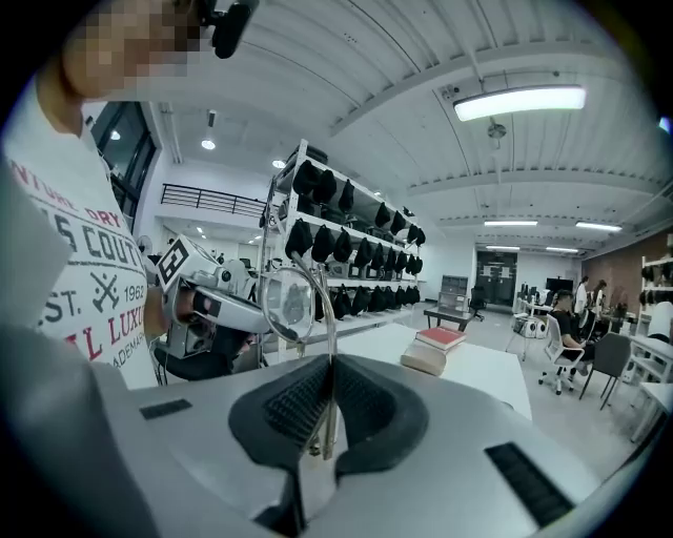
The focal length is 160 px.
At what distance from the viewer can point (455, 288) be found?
454.9 centimetres

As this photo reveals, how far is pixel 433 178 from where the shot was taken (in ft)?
7.664

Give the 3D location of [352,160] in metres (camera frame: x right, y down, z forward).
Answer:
(0.253, -1.852, 2.263)

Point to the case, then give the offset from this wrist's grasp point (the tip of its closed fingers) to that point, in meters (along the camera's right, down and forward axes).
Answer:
[426,360], offset (0.327, 0.262, 0.377)

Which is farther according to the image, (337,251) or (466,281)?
(466,281)

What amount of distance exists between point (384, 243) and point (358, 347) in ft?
3.756

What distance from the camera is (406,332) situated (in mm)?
911

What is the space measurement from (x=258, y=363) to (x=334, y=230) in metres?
1.453

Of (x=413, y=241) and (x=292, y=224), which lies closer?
(x=292, y=224)

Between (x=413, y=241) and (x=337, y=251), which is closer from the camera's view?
(x=337, y=251)

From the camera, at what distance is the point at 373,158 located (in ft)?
7.047

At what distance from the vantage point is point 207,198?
4528mm

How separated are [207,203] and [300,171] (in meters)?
6.184

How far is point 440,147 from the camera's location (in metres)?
1.612

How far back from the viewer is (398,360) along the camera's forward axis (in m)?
0.583

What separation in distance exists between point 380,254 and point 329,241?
2.166 feet

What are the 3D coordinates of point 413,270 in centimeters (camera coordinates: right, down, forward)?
(100.6, -3.6, 196.6)

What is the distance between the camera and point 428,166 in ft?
6.819

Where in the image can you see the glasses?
(286, 299)
